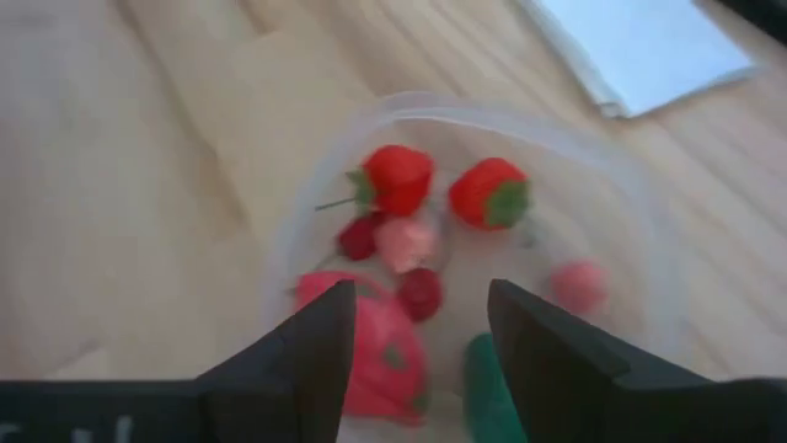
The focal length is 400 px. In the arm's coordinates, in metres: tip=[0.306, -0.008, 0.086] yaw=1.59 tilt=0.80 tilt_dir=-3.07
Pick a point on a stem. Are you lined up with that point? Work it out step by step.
Stem: at (328, 204)
Going straight down, the gripper lands at: (421, 343)
Gap right in the picture ≈ -0.052 m
Gap up in the picture ≈ 0.079 m
Picture right, in the arm's axes = (cos(yaw), sin(yaw)) = (cos(1.59), sin(1.59)) = (-0.019, 1.000)
Picture up, in the arm's axes = (-sin(yaw), cos(yaw)) = (-1.000, -0.019)
Move = gap right × picture right + gap up × picture up = -0.052 × (-0.019, 1.000) + 0.079 × (-1.000, -0.019) = (-0.078, -0.054) m
Goal = tip + move = (0.306, -0.008) + (-0.078, -0.054) = (0.228, -0.062) m
Distance to move = √((-0.078)² + (-0.054)²) = 0.095 m
Lined up (within 0.02 m)? 0.095 ≥ 0.02, so no
